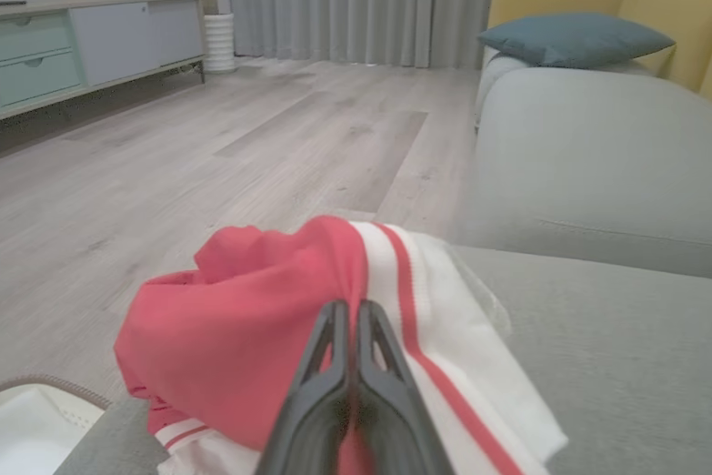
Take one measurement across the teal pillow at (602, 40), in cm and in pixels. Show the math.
True size ≈ 64.3 cm
Edge pixels: (480, 40), (673, 40)
Size in pixels = 673 − 480 = 193 px
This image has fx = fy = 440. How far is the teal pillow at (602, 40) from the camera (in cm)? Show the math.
Distance from the camera = focal length × true size ÷ size in pixels = 440 × 64.3 ÷ 193 = 146.6 cm
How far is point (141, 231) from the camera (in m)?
1.231
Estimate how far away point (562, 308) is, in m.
0.344
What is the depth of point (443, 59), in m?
3.488
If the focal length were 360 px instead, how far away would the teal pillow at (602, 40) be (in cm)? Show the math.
Distance from the camera = focal length × true size ÷ size in pixels = 360 × 64.3 ÷ 193 = 119.9 cm
